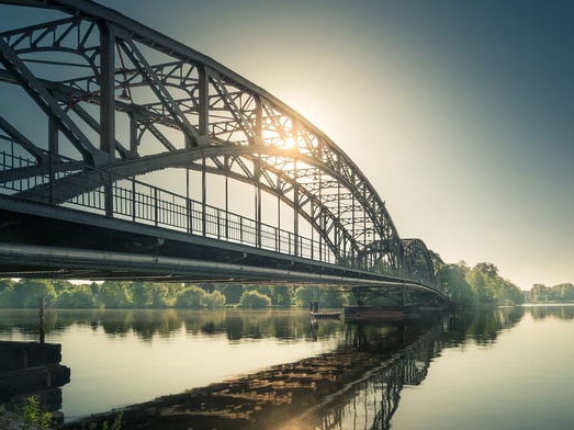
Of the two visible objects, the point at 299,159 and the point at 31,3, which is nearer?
the point at 31,3

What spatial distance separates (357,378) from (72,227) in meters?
15.9

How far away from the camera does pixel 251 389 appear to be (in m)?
24.9

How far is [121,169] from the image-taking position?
21940 millimetres

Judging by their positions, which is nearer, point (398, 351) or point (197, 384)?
point (197, 384)

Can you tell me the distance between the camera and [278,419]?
742 inches

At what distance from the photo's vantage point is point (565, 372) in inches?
1192

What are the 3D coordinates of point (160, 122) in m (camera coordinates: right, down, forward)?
(-7.20, -5.31, 32.98)

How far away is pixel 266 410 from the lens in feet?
66.7

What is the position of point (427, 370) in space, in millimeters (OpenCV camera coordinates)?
(7661, 8470, 30440)

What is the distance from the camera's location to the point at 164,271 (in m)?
23.9

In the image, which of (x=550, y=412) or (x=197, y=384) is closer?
(x=550, y=412)

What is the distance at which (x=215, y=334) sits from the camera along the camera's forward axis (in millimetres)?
60336

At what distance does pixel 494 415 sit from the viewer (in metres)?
19.9

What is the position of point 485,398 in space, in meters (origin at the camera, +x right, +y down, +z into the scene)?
(8.16, 7.56, 22.78)

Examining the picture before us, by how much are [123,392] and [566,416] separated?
17.8 m

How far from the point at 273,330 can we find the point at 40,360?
5048 centimetres

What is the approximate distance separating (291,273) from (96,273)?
15575 millimetres

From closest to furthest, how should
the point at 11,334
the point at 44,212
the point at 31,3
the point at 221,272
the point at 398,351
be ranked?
1. the point at 44,212
2. the point at 31,3
3. the point at 221,272
4. the point at 398,351
5. the point at 11,334

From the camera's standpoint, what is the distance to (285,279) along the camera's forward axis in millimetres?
37991

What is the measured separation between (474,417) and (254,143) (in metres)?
21.3

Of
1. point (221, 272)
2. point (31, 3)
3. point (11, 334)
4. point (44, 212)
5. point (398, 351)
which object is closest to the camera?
point (44, 212)

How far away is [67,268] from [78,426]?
523 cm
